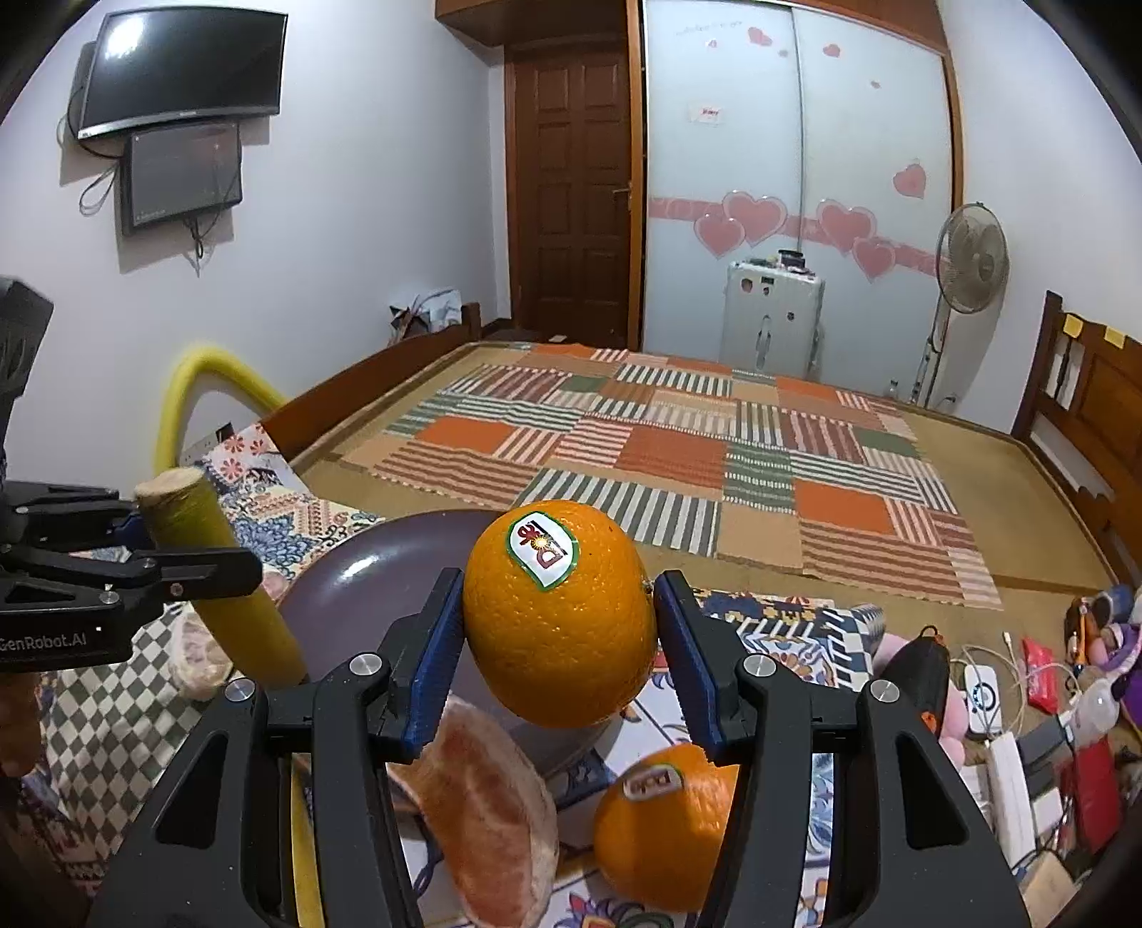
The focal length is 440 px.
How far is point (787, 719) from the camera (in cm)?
5.8
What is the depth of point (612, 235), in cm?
230.6
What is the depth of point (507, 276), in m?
2.665
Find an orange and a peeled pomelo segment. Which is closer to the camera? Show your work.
Orange: at (561, 632), depth ≈ 8.9 cm
Peeled pomelo segment: at (482, 797), depth ≈ 11.1 cm
Depths: 8.9 < 11.1
Closer to the camera: orange
